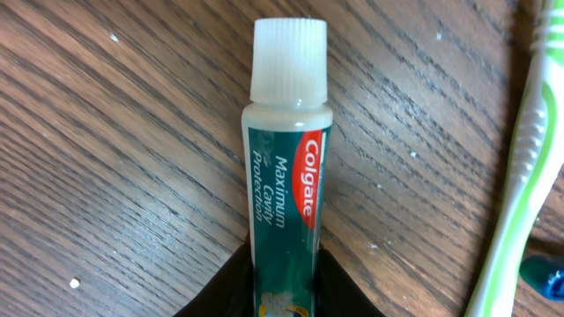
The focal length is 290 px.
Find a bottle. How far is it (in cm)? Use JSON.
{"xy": [286, 120], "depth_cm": 6.3}
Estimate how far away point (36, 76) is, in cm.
8.1
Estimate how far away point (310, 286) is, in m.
0.079
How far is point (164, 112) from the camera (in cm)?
8.3
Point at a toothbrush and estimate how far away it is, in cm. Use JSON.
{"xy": [538, 149], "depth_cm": 7.7}
